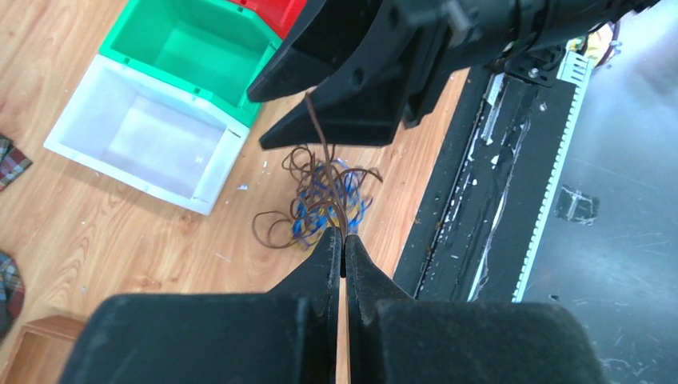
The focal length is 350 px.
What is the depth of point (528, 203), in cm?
46.6
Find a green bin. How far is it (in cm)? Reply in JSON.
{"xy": [198, 43], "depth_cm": 47.8}
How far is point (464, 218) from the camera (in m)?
0.46
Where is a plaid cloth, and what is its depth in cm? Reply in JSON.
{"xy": [15, 163], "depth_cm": 44.0}
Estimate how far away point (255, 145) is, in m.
0.46
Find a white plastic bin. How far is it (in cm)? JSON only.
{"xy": [137, 130], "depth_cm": 45.6}
